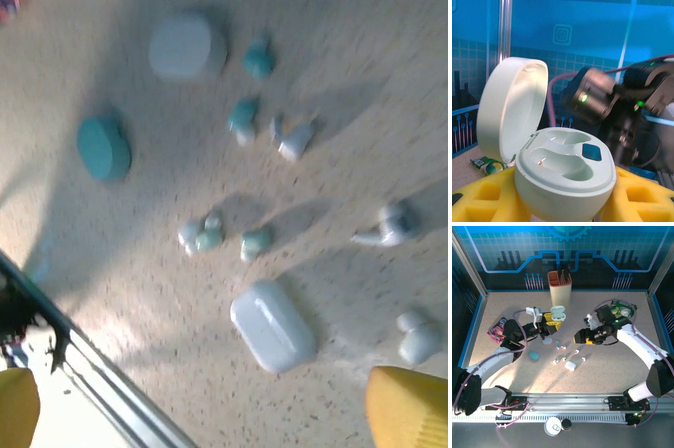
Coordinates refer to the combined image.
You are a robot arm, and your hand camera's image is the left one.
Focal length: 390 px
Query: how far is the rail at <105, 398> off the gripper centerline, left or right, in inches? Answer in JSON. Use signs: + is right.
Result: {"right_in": -3.9}
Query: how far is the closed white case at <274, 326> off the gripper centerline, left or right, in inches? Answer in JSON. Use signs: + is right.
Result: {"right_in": 1.9}
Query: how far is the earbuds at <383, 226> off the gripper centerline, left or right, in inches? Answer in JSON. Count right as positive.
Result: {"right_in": 4.0}
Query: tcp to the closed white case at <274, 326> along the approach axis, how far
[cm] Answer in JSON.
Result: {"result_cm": 12.9}
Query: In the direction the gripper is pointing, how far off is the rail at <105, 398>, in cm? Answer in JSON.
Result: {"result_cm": 22.6}
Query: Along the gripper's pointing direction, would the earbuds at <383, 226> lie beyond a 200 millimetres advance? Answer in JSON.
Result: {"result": false}
